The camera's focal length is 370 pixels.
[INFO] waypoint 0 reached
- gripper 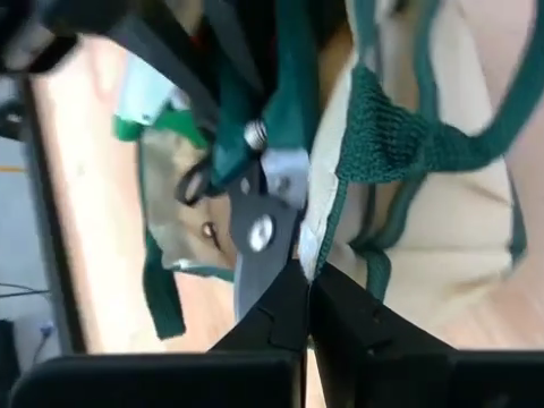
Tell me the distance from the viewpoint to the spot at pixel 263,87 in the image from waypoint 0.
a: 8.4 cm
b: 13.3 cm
b: 13.3 cm
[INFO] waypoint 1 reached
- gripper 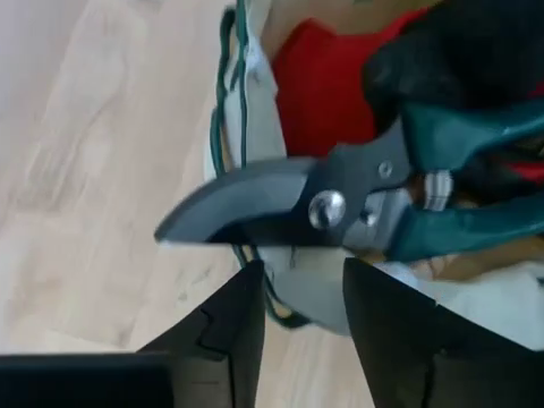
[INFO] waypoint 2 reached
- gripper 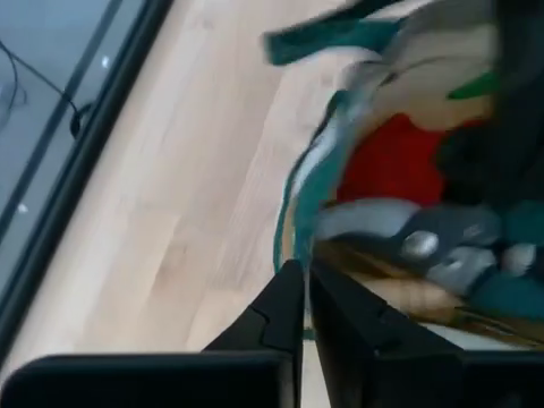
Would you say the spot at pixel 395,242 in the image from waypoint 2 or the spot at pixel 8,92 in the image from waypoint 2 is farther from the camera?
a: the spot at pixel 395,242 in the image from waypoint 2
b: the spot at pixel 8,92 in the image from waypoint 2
b: the spot at pixel 8,92 in the image from waypoint 2
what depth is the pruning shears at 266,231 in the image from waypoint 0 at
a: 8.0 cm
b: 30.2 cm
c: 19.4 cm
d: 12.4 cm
d: 12.4 cm
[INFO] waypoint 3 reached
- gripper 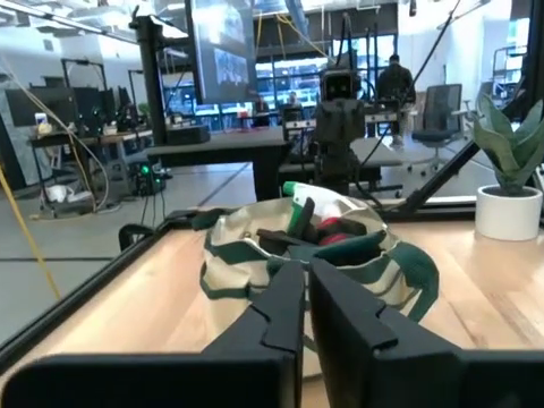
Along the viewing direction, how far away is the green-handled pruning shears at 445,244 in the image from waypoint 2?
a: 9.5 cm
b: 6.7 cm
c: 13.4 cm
c: 13.4 cm
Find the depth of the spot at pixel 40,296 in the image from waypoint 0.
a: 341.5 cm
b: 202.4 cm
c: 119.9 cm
b: 202.4 cm
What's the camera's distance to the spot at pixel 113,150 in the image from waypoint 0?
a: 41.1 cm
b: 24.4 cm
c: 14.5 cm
a: 41.1 cm
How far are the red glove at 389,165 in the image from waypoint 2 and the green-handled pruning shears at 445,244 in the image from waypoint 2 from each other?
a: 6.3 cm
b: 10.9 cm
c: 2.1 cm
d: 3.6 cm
d: 3.6 cm
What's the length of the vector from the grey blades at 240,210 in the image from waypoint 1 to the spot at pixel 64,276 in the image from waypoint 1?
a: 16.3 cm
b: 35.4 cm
a: 16.3 cm
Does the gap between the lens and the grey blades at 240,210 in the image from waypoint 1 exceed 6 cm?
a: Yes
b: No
a: Yes
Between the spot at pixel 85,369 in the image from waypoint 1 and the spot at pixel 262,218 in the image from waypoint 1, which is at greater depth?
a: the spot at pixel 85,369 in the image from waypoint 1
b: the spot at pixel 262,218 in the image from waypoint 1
b: the spot at pixel 262,218 in the image from waypoint 1
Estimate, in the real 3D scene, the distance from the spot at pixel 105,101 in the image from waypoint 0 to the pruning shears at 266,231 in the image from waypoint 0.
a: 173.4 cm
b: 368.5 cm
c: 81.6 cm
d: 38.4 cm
d: 38.4 cm
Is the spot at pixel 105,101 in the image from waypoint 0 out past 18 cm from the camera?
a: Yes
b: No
a: Yes
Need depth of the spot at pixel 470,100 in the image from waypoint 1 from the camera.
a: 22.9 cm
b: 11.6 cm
b: 11.6 cm
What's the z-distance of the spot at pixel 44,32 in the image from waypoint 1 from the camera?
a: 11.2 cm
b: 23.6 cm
b: 23.6 cm
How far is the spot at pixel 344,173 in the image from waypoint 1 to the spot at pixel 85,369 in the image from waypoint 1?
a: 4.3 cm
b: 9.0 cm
b: 9.0 cm
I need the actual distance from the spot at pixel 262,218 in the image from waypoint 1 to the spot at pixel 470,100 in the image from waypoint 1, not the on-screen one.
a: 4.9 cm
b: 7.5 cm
b: 7.5 cm
